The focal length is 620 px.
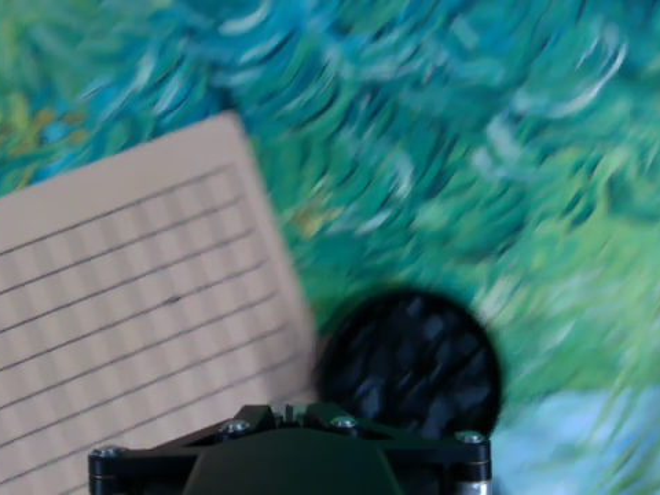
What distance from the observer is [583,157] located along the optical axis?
478 millimetres

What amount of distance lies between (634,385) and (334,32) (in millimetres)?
350

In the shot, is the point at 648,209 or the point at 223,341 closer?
the point at 223,341

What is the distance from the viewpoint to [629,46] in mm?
480

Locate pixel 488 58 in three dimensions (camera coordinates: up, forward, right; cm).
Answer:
(13.7, 46.0, 11.4)

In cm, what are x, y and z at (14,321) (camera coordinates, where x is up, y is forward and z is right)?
(-4.9, 40.4, -21.1)

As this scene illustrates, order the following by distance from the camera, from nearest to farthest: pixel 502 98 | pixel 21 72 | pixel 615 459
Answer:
1. pixel 21 72
2. pixel 502 98
3. pixel 615 459

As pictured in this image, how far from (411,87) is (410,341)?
180 mm

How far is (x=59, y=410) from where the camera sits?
1.352 feet

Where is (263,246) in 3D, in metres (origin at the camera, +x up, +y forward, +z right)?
(0.000, 0.435, -0.047)

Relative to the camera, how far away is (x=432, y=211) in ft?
1.503

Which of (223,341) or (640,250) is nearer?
(223,341)

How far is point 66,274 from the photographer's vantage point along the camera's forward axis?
410 mm

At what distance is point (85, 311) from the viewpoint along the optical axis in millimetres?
413

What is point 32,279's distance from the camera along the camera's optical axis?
406 mm

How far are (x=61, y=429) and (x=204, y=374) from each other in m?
0.102

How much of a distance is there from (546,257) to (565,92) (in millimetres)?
122

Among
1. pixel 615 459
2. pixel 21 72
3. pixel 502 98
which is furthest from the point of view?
pixel 615 459

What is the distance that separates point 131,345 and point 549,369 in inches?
12.17

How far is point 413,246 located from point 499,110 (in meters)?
0.118

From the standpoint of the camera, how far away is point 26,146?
40.2 cm

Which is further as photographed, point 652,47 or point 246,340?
point 652,47

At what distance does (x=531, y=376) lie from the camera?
1.568 feet
